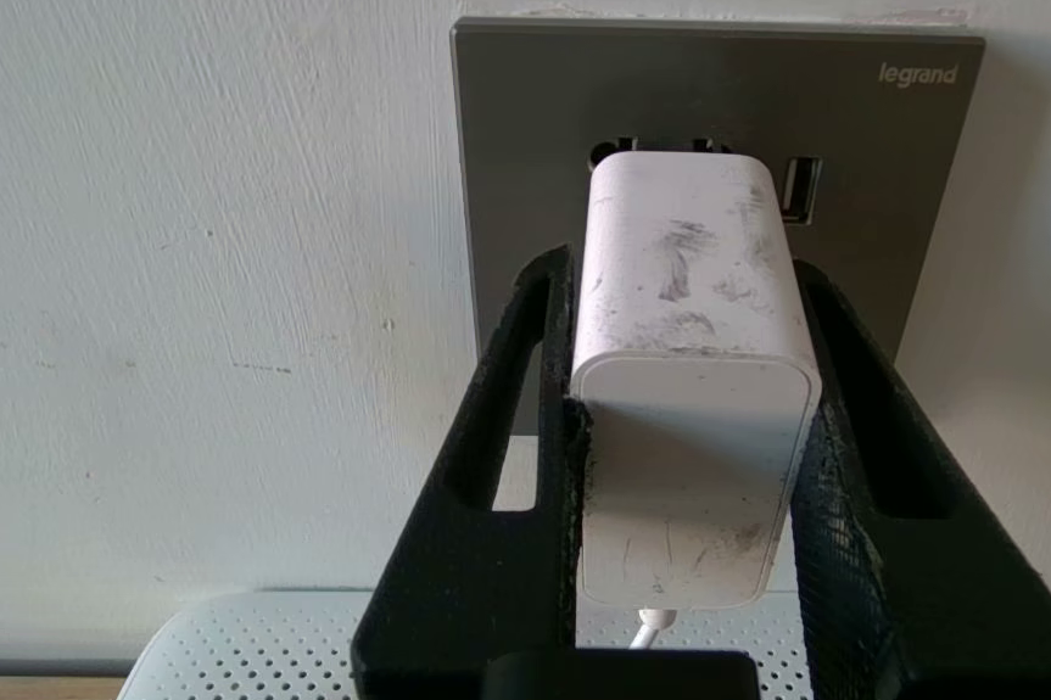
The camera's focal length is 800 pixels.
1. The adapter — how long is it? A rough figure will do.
Approximately 7 cm
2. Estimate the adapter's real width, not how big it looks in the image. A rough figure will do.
Approximately 3 cm
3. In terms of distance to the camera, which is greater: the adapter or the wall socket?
The wall socket
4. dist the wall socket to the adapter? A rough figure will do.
Approximately 7 cm
